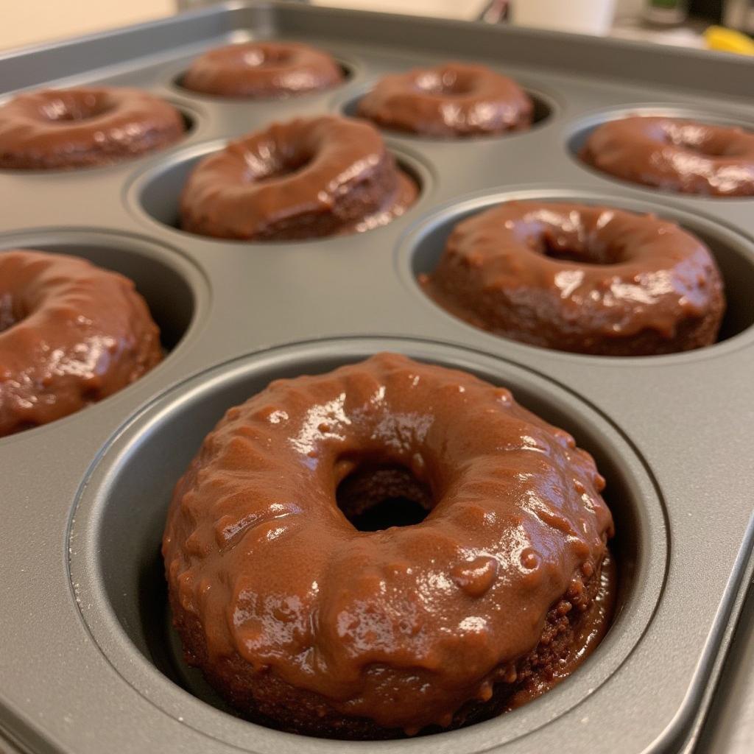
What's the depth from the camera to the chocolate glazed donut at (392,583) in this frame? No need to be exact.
around 18 cm
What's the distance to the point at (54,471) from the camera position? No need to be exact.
around 22 cm
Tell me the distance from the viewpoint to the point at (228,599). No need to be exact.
around 19 cm
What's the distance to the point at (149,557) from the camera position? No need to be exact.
around 23 cm
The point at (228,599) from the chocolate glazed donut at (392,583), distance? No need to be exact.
around 3 cm
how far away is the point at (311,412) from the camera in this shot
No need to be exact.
around 22 cm
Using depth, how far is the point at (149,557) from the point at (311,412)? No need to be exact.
around 4 cm
